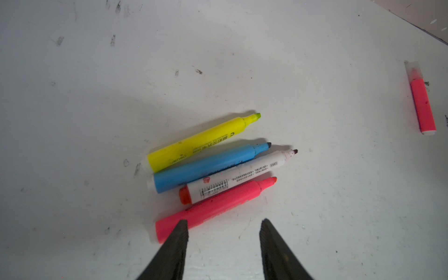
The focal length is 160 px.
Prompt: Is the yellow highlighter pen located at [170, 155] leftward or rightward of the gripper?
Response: Left.

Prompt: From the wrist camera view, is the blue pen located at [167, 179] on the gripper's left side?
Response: Yes.

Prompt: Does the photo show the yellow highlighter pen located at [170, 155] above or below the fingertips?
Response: Above.

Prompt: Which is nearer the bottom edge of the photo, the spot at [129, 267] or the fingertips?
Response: The spot at [129, 267].

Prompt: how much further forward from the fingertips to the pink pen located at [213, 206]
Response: 3.4 cm.

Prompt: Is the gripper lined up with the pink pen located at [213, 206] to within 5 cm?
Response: Yes.

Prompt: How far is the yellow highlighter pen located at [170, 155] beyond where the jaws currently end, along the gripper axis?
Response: 5.0 cm.

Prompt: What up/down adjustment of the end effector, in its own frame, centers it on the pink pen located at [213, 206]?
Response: 2.2 cm down.

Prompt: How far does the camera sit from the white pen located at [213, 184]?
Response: 13.4 cm.

